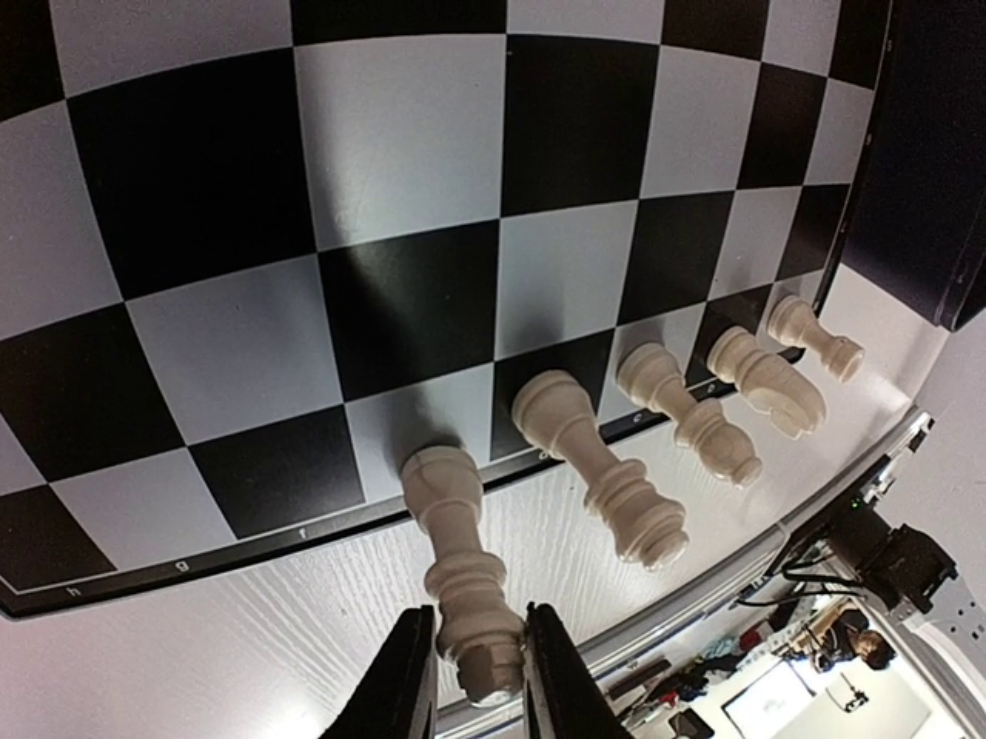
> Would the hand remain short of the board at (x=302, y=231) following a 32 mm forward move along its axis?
No.
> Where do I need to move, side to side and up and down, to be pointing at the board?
Left: 26 mm / up: 73 mm.
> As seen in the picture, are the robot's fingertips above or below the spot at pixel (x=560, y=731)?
Above.
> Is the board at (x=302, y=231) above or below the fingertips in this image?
Above.
